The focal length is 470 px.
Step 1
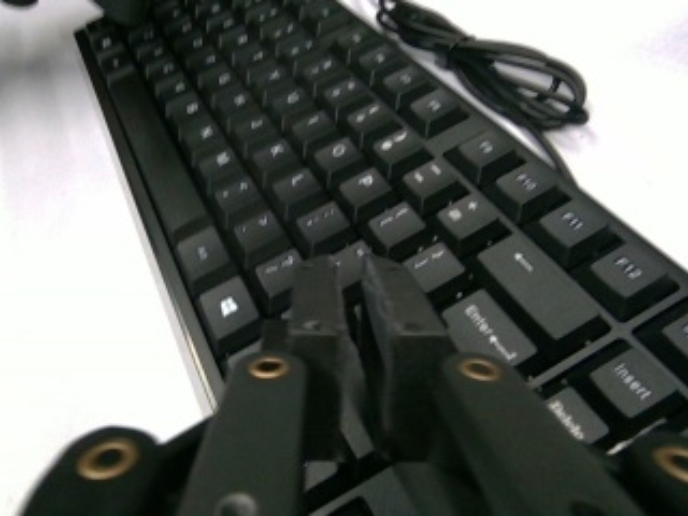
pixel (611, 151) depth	7.2 inches
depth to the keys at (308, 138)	6.9 inches
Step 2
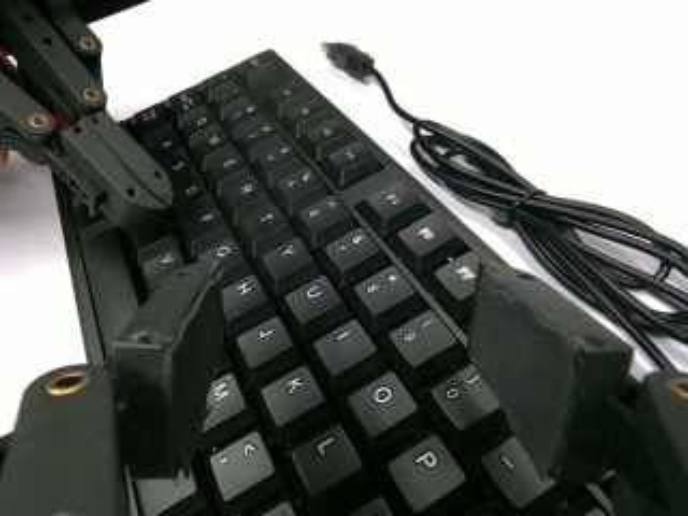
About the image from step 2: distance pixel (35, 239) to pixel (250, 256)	4.7 inches
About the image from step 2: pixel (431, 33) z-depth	10.6 inches
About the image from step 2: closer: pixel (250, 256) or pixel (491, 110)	pixel (250, 256)
